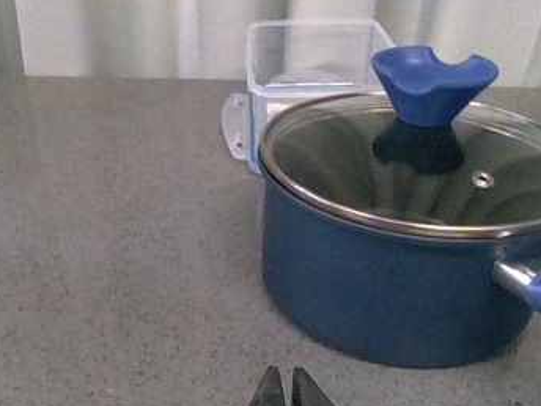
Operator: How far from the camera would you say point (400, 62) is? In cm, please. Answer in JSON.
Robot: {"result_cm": 34.2}
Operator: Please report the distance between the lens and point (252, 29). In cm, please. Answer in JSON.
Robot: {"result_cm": 68.9}
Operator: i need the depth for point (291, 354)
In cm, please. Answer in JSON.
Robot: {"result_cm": 33.3}
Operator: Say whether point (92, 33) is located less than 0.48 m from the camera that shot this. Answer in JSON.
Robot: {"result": false}
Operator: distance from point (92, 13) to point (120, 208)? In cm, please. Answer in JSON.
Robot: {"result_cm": 33.0}
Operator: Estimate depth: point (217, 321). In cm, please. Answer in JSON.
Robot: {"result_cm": 35.5}
